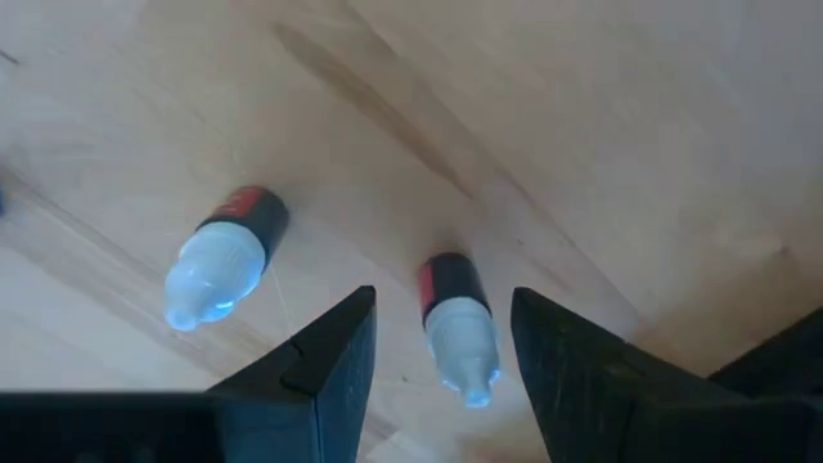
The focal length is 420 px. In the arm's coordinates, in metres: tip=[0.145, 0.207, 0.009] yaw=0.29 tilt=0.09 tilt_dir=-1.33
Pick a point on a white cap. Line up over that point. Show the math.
White cap: pixel (461, 333)
Going straight down, the gripper lands at: (450, 301)
Error right in the picture ≈ 0.001 m
Error up in the picture ≈ 0.004 m
Picture right, in the arm's axes = (cos(yaw), sin(yaw)) = (cos(0.29), sin(0.29)) = (0.958, 0.286)
Picture up, in the arm's axes = (-sin(yaw), cos(yaw)) = (-0.286, 0.958)
Move = error right × picture right + error up × picture up = 0.001 × (0.958, 0.286) + 0.004 × (-0.286, 0.958) = (0.000, 0.004) m
New position = tip + move = (0.145, 0.207) + (0.000, 0.004) = (0.145, 0.211) m
Length of the move = √(0.000² + 0.004²) = 0.004 m
Already lined up (within 0.02 m)? 0.004 < 0.02, so yes
